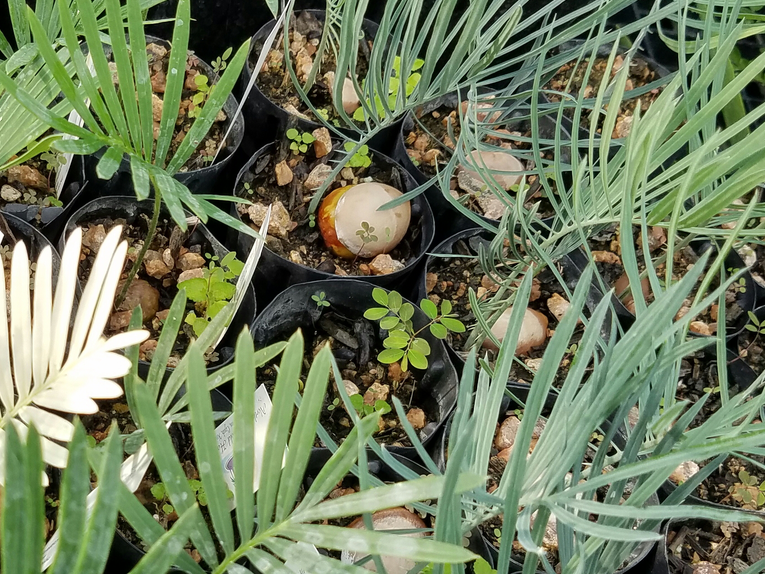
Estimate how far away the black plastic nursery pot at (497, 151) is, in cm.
47.1
